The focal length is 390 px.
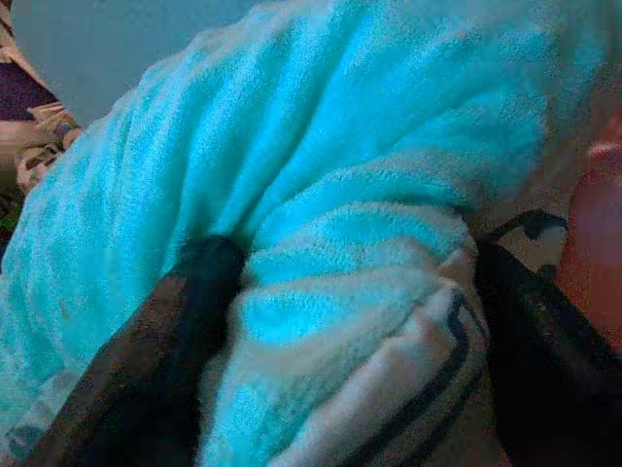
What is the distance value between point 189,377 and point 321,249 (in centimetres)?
3.0

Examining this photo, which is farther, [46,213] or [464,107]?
[46,213]

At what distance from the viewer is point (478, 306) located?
7.5 cm

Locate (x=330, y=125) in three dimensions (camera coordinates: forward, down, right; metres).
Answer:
(0.083, -0.022, 0.004)

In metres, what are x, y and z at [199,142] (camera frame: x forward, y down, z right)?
(0.089, -0.020, -0.025)

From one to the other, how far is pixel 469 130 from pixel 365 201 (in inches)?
0.98

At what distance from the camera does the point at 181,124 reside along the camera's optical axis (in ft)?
0.295

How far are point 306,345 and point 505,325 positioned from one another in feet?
0.132

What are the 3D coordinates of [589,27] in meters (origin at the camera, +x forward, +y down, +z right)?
(0.078, -0.040, 0.055)

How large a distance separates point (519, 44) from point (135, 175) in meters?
0.087

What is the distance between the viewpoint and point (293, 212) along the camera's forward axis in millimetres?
83

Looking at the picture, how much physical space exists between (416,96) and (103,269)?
0.284ft

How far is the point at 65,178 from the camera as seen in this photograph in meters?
0.116

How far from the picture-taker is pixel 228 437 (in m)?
0.057

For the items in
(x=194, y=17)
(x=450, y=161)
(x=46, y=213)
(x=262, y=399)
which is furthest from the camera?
(x=194, y=17)

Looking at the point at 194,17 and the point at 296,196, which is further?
the point at 194,17

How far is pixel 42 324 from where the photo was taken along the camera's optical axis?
0.117 metres

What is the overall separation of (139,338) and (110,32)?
1.135 feet

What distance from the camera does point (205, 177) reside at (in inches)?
3.53

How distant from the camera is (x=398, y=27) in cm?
7.5

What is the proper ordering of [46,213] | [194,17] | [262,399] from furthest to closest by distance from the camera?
[194,17] → [46,213] → [262,399]

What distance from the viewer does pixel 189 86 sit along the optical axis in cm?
8.9
